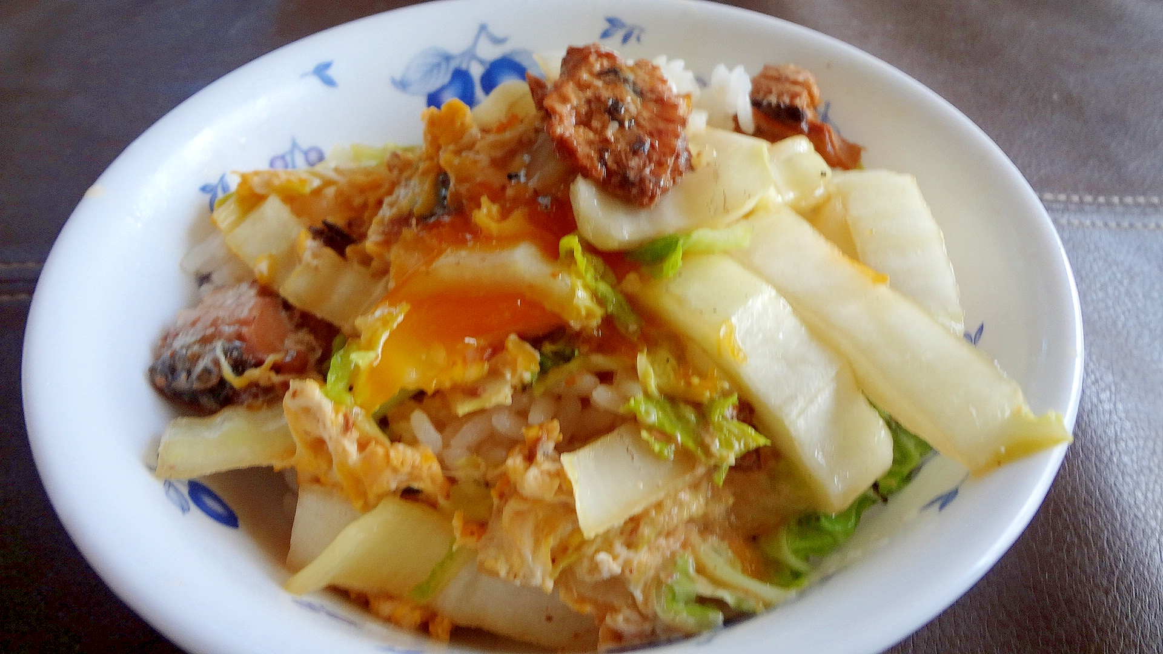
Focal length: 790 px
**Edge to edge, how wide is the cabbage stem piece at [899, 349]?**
0.8 inches.

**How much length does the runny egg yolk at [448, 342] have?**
1.6 inches.

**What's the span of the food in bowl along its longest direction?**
7.1 inches.

